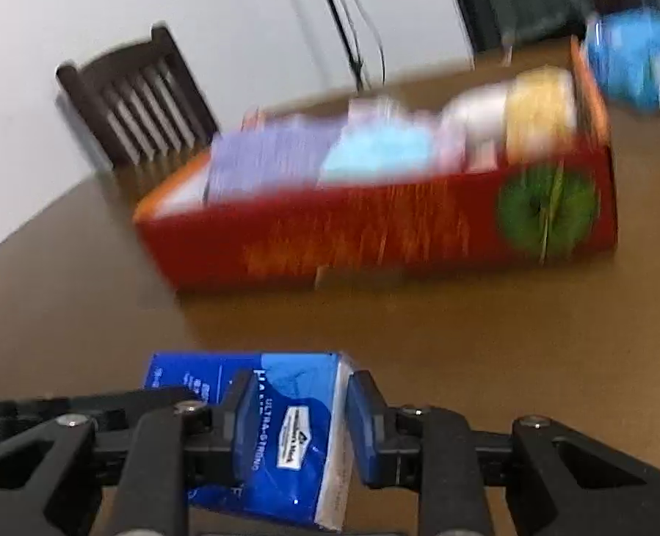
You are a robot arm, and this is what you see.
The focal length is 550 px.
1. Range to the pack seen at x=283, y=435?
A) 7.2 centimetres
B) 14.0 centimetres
B)
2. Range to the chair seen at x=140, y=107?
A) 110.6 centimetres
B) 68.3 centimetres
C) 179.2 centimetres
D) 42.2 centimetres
A)
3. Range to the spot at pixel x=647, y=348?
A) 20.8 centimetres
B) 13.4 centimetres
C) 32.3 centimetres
A)
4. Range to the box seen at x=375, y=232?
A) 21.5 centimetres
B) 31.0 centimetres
B)
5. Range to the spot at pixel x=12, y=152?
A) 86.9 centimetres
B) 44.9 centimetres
A)
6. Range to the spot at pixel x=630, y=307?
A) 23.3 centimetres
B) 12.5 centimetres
A)
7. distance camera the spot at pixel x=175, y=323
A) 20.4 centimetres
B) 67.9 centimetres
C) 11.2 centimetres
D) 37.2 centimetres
D)
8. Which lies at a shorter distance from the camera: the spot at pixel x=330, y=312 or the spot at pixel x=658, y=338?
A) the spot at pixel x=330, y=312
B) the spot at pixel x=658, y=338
B)
